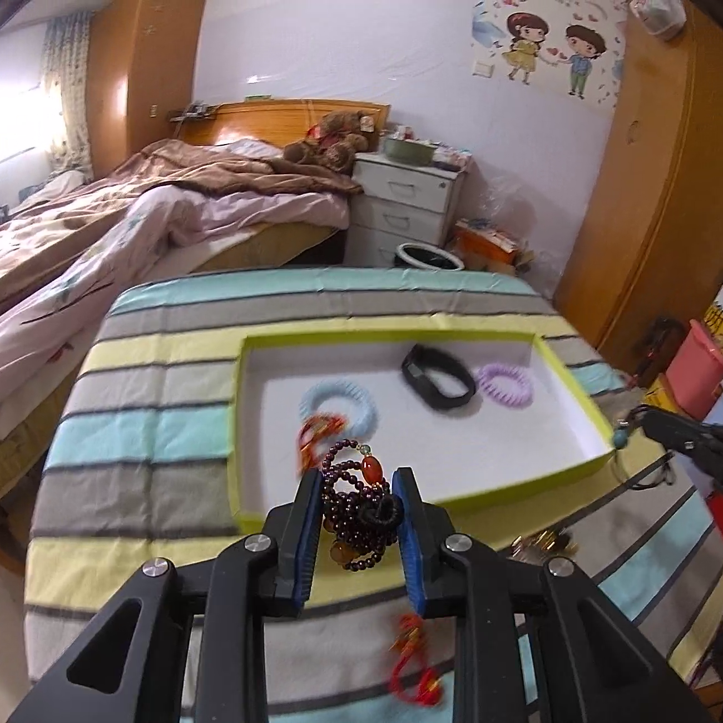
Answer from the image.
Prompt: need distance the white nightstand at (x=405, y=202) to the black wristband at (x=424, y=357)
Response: 43.6 inches

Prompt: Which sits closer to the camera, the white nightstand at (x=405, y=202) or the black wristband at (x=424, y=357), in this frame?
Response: the black wristband

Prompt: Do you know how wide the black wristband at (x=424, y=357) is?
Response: 2.5 inches

